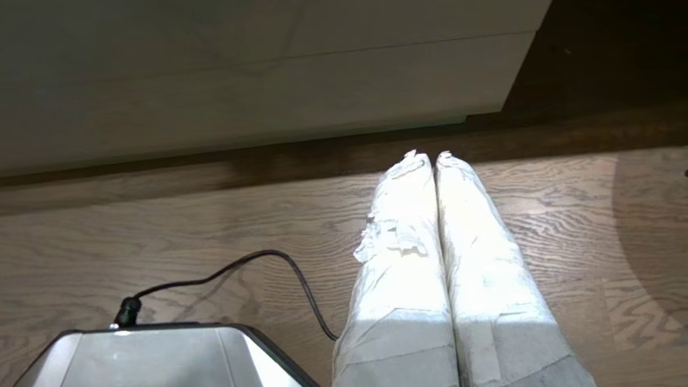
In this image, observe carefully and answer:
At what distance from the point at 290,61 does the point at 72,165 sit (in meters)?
0.495

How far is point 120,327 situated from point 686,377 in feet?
2.747

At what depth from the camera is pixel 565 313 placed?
0.766m

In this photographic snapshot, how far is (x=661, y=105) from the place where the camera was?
82.7 cm

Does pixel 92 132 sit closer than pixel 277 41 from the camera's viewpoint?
No

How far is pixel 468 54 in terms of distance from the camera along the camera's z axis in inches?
24.23

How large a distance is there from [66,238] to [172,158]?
0.228 metres

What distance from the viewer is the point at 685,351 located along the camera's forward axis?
0.736 meters

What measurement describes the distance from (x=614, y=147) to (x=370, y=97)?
1.473 ft

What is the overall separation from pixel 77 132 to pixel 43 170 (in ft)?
0.637

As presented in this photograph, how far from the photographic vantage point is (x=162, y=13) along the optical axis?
20.73 inches

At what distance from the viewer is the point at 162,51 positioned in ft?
1.910

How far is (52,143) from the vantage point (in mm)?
796

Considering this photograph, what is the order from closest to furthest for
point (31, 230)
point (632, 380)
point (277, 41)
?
1. point (277, 41)
2. point (632, 380)
3. point (31, 230)

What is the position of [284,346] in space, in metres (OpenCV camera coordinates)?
(-0.094, 0.253, 0.816)

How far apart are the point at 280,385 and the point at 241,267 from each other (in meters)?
0.301

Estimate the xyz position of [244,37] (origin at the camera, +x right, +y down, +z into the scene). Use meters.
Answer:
(-0.108, -0.173, 0.564)

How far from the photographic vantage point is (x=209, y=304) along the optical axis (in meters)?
0.853

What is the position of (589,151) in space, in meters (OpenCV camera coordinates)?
(0.431, -0.073, 0.825)

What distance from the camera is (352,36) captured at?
57.5 centimetres

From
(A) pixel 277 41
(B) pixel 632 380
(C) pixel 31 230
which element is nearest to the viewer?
(A) pixel 277 41

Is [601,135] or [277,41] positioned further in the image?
[601,135]

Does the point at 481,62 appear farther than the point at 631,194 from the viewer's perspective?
No
